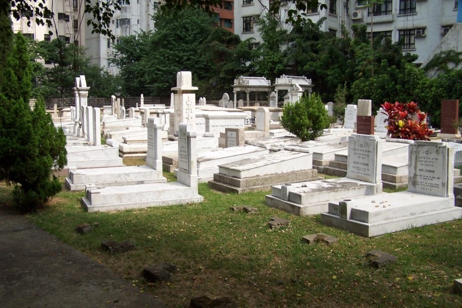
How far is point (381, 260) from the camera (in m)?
5.70
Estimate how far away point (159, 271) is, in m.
5.34
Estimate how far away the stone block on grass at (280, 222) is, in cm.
750.4
